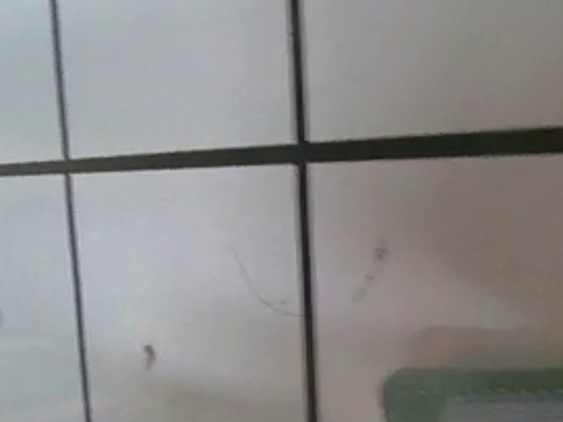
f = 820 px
> Work out how far pixel (123, 329) is from the camera's viewpoint. I need it in cm. Tell me briefly.
It's about 21.8 cm away.
> Guess how far pixel (133, 71) is from the lens. I need it in cm. Tell me briefly.
Estimated at 20.4 cm.
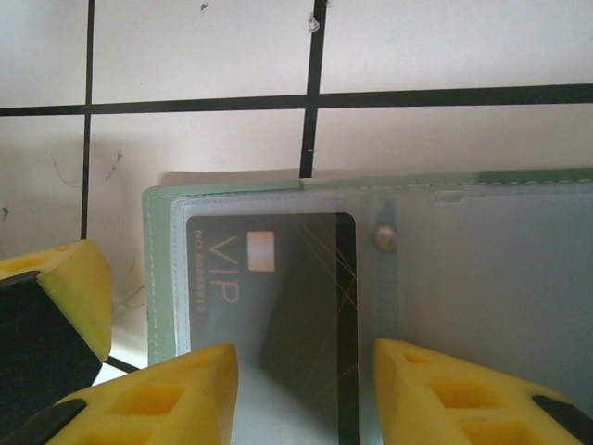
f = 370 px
> Work out how far pixel (290, 395) is from the camera's viewpoint. I need it in cm. Tell me briefly.
It's about 10.4 cm away.
> Guess how far pixel (317, 384) is from the lens. I need it in cm. Tell me briefly.
Estimated at 10.0 cm.
